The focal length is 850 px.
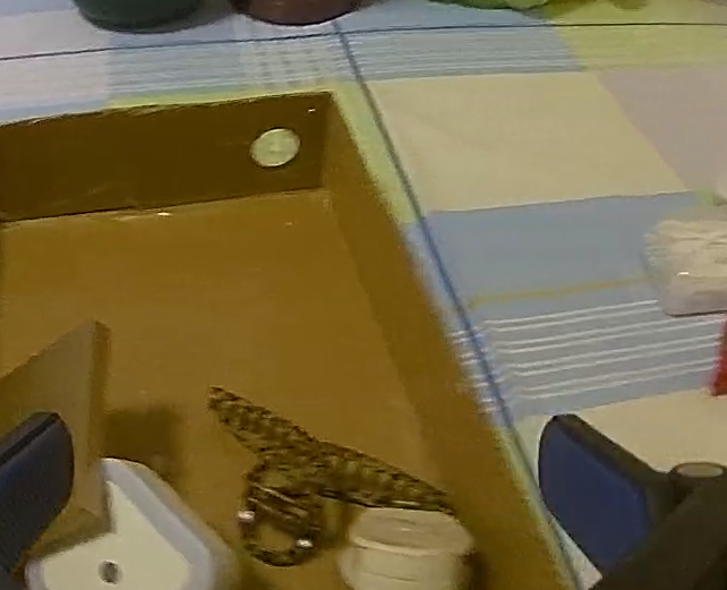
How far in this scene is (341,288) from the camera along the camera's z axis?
42.4 cm

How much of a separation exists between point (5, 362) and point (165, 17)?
337 millimetres

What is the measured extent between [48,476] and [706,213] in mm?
416

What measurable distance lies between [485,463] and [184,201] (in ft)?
0.80

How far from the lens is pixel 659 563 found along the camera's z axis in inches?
3.13

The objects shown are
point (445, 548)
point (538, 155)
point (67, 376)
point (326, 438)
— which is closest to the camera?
point (445, 548)

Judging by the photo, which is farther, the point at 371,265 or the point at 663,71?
the point at 663,71

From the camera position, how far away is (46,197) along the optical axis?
43.2 cm

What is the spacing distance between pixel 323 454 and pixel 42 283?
17.7 cm

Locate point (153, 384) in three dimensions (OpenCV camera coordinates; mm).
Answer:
(-94, 41, 370)

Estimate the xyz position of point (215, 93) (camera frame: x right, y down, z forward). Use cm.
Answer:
(-9.9, -13.5, 55.0)

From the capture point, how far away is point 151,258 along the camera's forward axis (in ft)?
1.40

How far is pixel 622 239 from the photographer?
18.23 inches

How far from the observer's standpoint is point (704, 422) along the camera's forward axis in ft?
1.22

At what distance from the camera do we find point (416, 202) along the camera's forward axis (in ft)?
1.58

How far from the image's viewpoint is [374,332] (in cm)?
40.3

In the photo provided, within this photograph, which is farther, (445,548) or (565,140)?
(565,140)

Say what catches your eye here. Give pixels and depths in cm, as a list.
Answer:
- cardboard box (400, 249): 36.2 cm
